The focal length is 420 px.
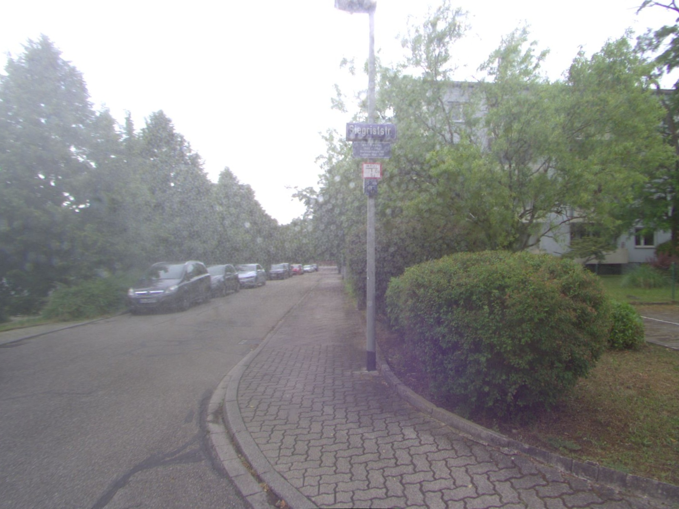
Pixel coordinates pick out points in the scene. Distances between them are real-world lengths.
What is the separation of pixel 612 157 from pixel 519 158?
4.82 feet

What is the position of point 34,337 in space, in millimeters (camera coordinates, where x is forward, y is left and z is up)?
(9420, 6729, -1768)

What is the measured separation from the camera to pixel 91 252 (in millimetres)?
15289

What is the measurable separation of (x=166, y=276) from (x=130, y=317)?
300cm

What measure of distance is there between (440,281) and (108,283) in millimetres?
13892

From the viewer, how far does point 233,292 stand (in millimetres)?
21528

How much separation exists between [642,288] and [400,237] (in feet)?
48.4

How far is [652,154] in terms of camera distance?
7.71 meters

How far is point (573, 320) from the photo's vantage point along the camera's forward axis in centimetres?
309

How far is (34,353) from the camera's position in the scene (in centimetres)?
739

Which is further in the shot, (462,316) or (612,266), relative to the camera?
(612,266)

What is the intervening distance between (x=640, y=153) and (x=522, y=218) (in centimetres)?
234

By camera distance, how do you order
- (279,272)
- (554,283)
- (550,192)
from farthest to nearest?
(279,272)
(550,192)
(554,283)

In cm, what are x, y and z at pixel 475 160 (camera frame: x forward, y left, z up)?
(665, -219, 144)

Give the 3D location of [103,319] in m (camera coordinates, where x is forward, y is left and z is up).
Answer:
(12.44, 6.89, -1.82)

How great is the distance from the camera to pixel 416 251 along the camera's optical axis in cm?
614

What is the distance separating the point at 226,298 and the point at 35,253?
683 centimetres

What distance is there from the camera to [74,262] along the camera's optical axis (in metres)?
15.2

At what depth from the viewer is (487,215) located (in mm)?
9114

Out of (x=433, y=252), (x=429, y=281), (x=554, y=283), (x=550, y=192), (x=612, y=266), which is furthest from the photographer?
(x=612, y=266)

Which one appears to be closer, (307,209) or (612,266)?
(307,209)

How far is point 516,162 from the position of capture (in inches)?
351

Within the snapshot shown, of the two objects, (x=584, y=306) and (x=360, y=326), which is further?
(x=360, y=326)
